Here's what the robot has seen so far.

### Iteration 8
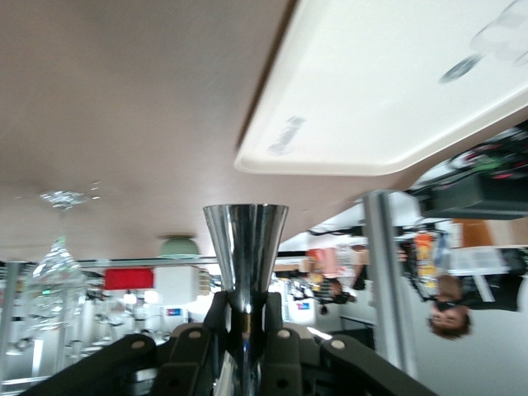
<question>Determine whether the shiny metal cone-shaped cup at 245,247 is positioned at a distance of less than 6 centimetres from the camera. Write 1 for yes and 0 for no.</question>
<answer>0</answer>
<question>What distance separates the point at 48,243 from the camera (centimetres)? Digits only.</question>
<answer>96.5</answer>
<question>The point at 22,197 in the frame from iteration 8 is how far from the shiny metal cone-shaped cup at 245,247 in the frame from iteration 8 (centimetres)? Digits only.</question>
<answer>51.0</answer>
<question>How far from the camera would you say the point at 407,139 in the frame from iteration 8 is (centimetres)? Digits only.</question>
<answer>34.9</answer>

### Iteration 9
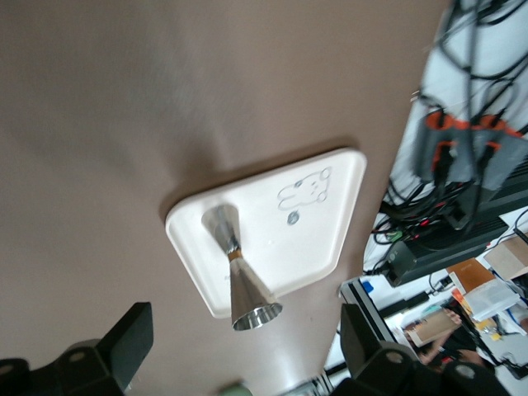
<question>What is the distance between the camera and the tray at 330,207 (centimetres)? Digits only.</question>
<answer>41.2</answer>
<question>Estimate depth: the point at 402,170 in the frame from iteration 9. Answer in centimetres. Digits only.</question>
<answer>42.6</answer>
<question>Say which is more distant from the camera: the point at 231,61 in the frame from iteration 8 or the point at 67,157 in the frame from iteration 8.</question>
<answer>point at 67,157 in the frame from iteration 8</answer>
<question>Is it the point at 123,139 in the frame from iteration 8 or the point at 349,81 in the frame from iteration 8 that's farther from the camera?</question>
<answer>point at 123,139 in the frame from iteration 8</answer>
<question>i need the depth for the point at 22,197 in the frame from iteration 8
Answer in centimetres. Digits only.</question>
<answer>48.9</answer>
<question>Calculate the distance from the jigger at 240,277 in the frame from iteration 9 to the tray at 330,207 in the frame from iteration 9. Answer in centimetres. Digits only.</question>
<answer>17.6</answer>
